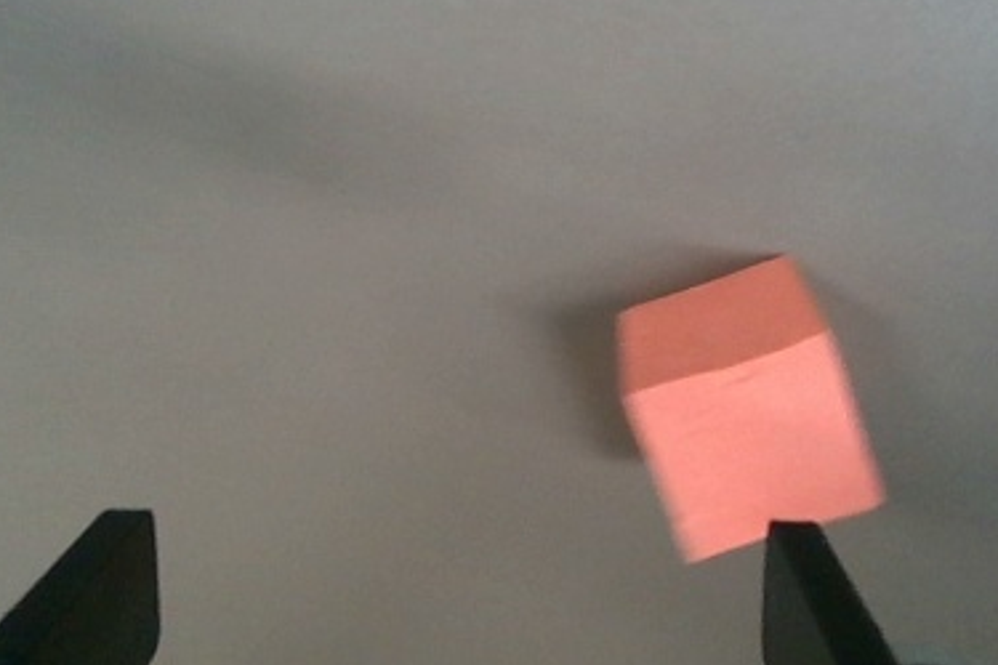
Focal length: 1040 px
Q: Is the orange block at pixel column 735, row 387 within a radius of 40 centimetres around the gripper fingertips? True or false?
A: true
